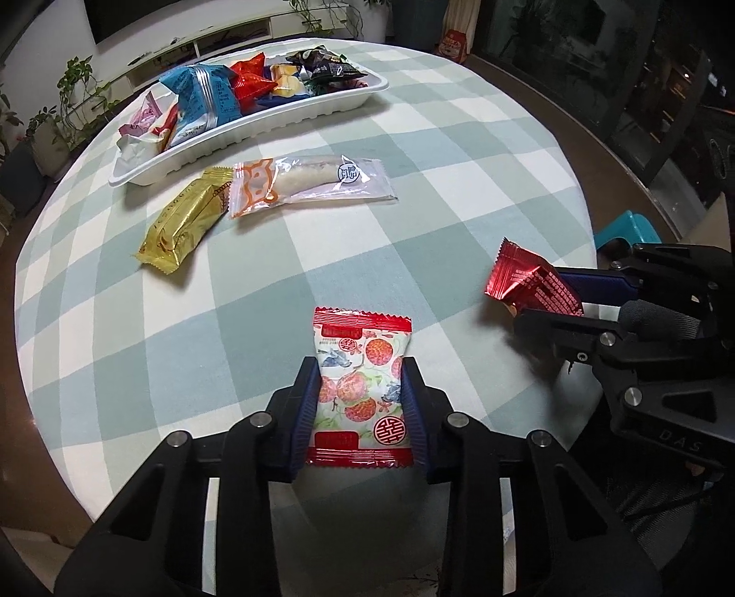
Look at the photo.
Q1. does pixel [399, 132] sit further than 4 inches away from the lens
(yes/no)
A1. yes

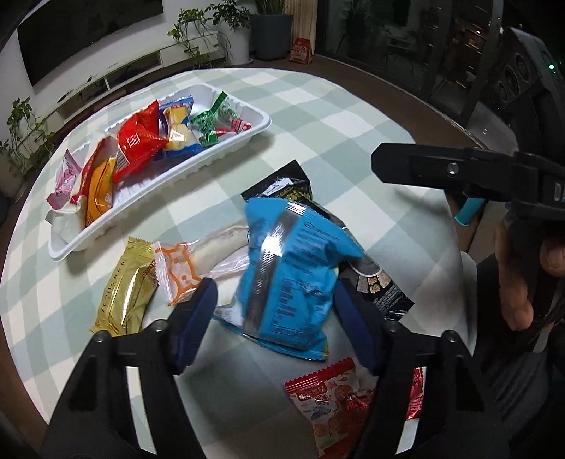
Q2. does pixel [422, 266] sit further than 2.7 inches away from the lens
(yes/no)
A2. yes

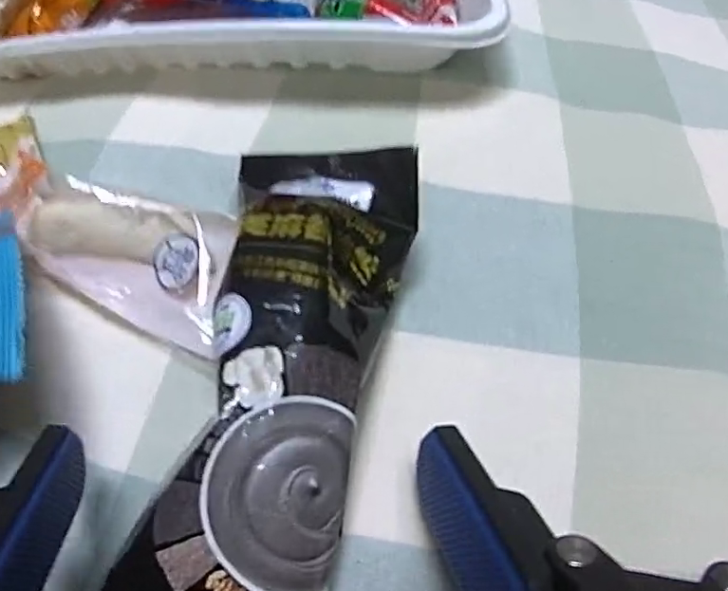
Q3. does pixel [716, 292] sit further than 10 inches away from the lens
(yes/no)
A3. no

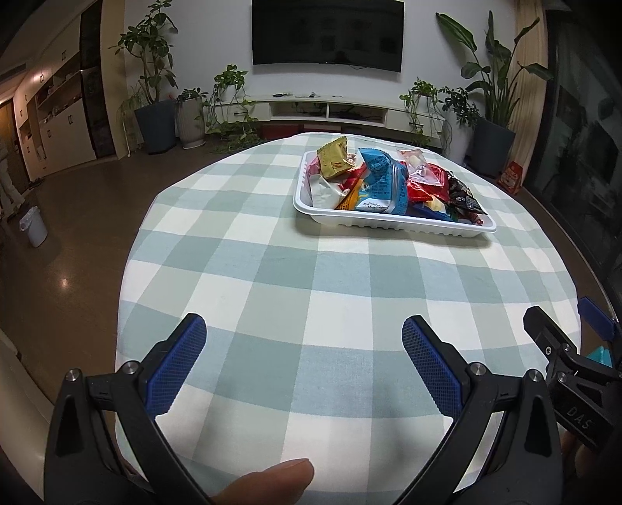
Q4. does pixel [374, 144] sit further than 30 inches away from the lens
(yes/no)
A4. no

